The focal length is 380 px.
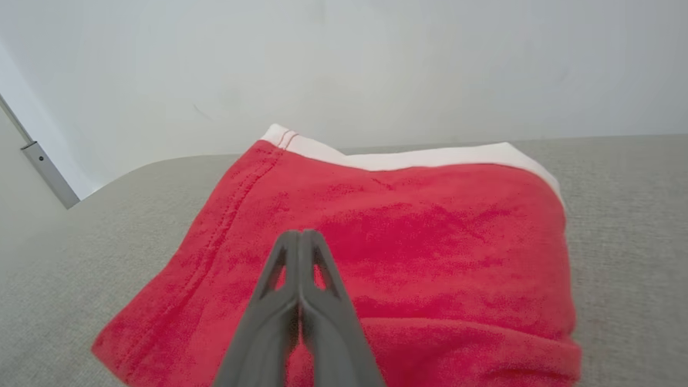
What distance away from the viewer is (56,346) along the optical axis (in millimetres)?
214

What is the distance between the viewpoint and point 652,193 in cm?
21.2

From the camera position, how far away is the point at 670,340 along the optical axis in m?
0.142

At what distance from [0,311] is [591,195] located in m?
0.416

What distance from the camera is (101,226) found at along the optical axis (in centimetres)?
33.4

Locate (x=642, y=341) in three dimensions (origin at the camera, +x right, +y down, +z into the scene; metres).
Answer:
(0.110, 0.055, 0.144)

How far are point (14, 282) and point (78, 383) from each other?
0.179m

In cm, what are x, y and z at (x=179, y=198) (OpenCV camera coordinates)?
(-15.3, 0.5, 34.1)

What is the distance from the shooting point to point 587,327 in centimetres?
15.3

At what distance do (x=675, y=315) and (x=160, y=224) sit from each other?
32.1cm

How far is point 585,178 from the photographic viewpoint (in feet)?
0.774

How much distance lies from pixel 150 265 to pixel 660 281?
0.286 metres

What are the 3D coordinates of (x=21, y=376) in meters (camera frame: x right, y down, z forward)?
(-0.191, 0.109, 0.202)

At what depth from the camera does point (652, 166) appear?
0.235 meters

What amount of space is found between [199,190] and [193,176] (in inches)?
1.64

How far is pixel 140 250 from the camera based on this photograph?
0.278m

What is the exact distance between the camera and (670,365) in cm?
13.5

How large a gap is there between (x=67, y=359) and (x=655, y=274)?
0.990ft
